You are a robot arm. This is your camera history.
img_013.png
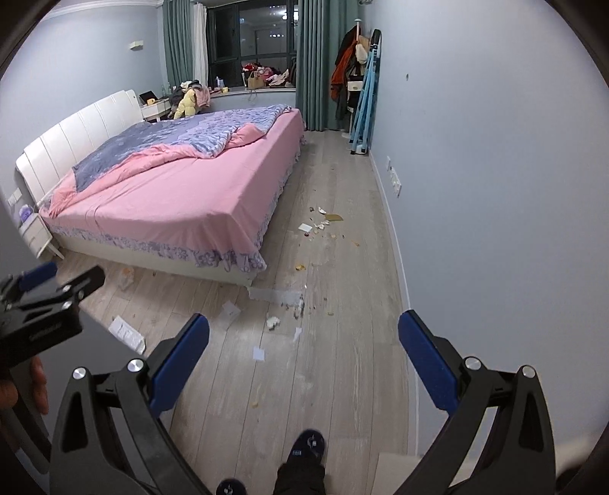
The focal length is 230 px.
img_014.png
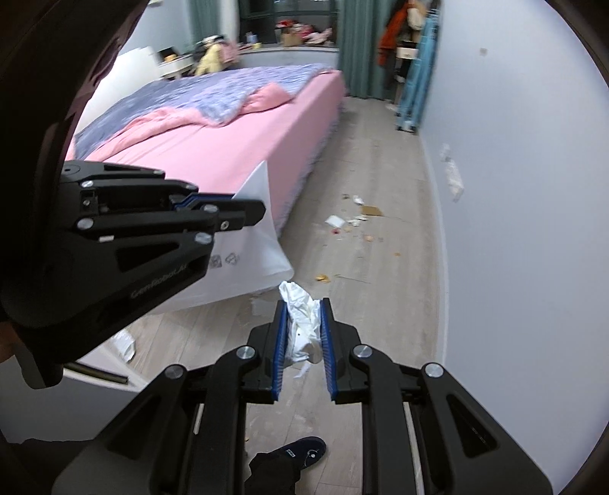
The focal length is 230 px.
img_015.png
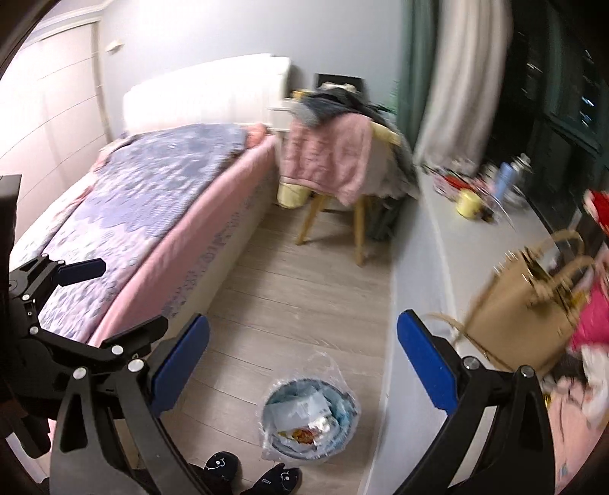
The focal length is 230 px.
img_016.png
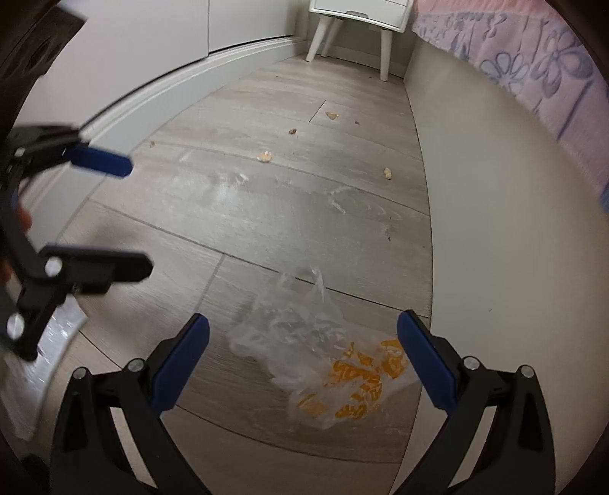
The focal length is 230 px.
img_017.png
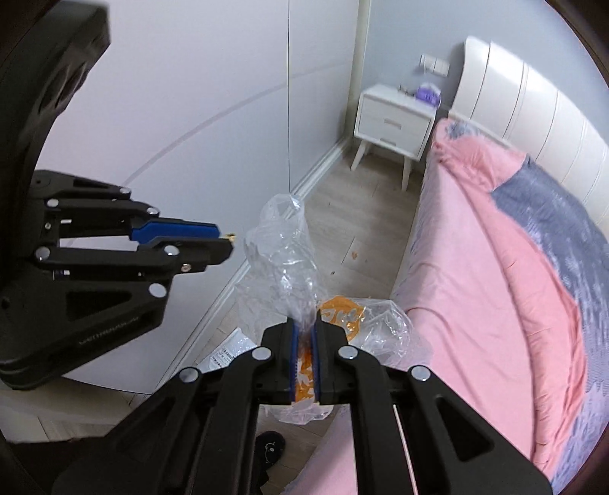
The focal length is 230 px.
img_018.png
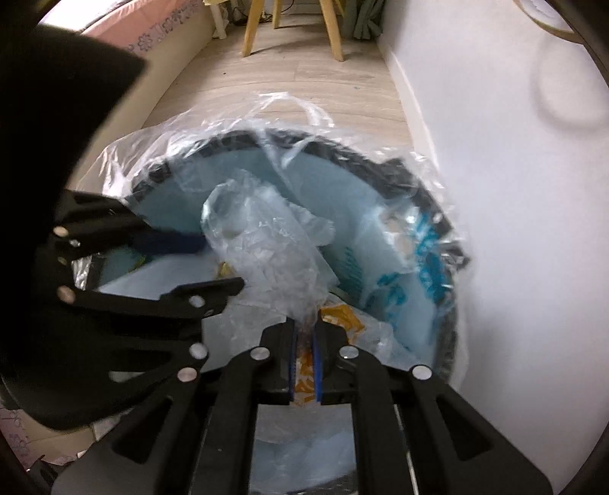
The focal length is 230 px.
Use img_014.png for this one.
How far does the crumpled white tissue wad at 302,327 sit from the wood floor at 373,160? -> The estimated distance from the crumpled white tissue wad at 302,327 to the wood floor at 373,160 is 1570 millimetres.
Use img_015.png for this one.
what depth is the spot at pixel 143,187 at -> Looking through the camera, the spot at pixel 143,187 is about 1033 millimetres away.
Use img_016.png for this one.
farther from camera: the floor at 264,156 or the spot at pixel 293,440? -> When the floor at 264,156 and the spot at pixel 293,440 are compared by camera distance, the farther is the floor at 264,156.
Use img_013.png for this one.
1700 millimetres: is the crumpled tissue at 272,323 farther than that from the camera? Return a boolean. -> False
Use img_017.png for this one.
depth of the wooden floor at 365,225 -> The wooden floor at 365,225 sits 1166 millimetres from the camera.
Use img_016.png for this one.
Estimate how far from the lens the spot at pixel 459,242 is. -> The depth of the spot at pixel 459,242 is 245 millimetres.
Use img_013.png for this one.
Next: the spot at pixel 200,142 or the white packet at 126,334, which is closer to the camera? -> Looking at the spot at pixel 200,142 and the white packet at 126,334, what sits nearer the lens is the white packet at 126,334.
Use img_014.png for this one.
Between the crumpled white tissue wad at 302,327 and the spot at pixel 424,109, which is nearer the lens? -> Between the spot at pixel 424,109 and the crumpled white tissue wad at 302,327, the one that comes first in depth is the crumpled white tissue wad at 302,327.
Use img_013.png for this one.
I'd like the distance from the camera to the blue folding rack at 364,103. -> In camera coordinates, the blue folding rack at 364,103 has a depth of 1856 millimetres.
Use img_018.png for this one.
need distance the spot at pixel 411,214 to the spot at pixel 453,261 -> The estimated distance from the spot at pixel 453,261 to the spot at pixel 411,214 is 36 millimetres.
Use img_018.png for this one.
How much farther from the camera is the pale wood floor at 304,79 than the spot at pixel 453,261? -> The distance from the camera to the pale wood floor at 304,79 exceeds that to the spot at pixel 453,261 by 494 millimetres.
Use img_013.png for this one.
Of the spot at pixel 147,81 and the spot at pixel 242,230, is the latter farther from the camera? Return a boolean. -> False
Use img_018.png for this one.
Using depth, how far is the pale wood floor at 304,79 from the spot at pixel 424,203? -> Measured in 3D, the distance from the pale wood floor at 304,79 to the spot at pixel 424,203 is 714 millimetres.
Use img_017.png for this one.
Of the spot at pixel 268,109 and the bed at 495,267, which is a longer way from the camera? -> Checking the spot at pixel 268,109 against the bed at 495,267, the farther from the camera turns out to be the spot at pixel 268,109.
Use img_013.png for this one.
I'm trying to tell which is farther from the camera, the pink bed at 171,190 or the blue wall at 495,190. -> Between the pink bed at 171,190 and the blue wall at 495,190, the object deeper in the scene is the pink bed.
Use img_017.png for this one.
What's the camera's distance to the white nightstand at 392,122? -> The z-distance from the camera to the white nightstand at 392,122 is 1026 millimetres.
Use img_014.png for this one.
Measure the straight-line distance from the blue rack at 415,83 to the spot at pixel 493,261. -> The straight-line distance between the blue rack at 415,83 and the spot at pixel 493,261 is 1619 millimetres.
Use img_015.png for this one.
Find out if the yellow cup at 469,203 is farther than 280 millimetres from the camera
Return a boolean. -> True
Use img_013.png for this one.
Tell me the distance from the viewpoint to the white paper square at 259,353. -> The range from the camera to the white paper square at 259,353 is 929 millimetres.
